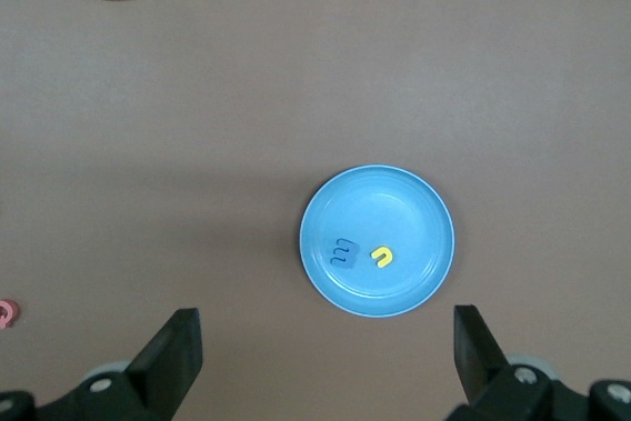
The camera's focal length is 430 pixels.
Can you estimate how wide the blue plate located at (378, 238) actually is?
Roughly 7.7 inches
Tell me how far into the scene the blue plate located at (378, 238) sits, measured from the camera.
Roughly 22.2 inches
